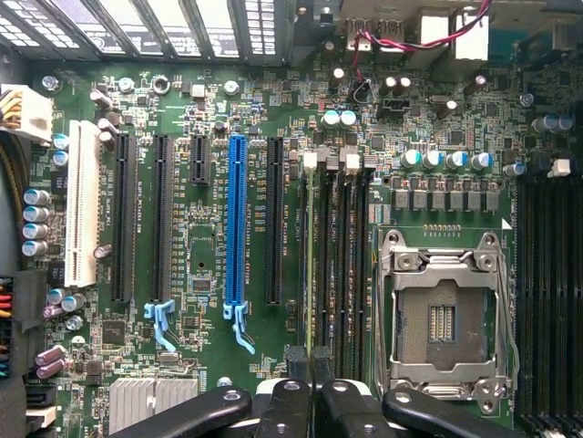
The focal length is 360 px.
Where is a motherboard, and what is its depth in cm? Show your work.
Position in the image: (238, 214)
Edge pixels: (27, 251), (530, 240)
Apparent size = √((530 - 27)² + (251 - 240)²) = 503 px
Real size ≈ 27.9 cm
Depth = focal length × real size / apparent size = 360 × 27.9 / 503 = 20.0 cm
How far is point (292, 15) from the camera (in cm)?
15.9
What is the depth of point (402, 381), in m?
0.197
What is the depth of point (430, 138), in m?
0.206
